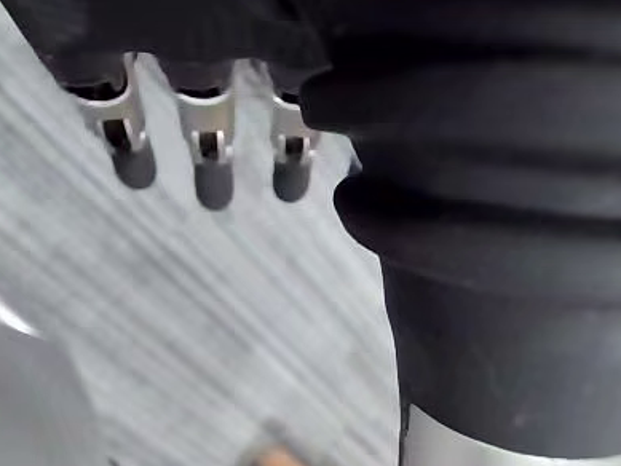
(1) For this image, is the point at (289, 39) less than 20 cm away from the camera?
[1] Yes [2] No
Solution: [1] Yes
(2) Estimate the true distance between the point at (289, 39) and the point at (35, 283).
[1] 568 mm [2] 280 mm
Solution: [1] 568 mm
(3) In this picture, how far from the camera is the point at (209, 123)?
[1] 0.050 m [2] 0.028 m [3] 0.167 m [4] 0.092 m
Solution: [3] 0.167 m
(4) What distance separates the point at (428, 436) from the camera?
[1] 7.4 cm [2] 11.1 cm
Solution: [1] 7.4 cm
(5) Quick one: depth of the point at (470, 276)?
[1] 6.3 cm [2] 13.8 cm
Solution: [1] 6.3 cm
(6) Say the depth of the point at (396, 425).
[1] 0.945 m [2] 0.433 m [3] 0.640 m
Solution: [1] 0.945 m
